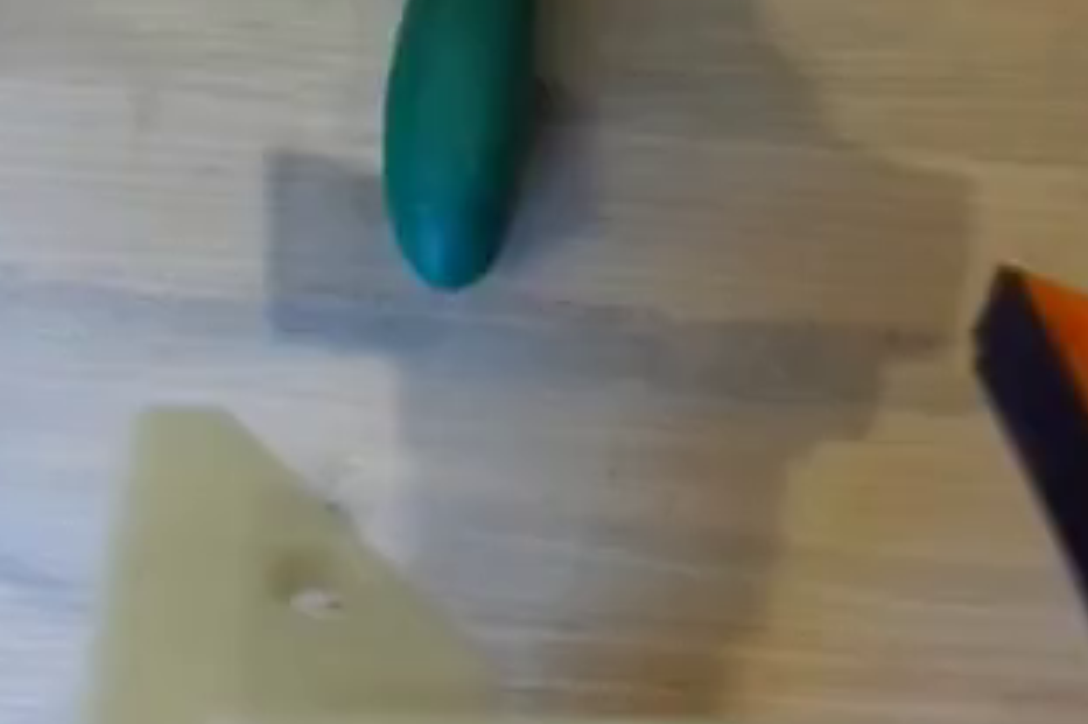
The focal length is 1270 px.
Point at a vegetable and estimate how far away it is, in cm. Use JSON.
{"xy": [460, 92], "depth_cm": 28.6}
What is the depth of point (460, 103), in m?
0.286
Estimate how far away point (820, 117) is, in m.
0.317
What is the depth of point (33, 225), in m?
0.324
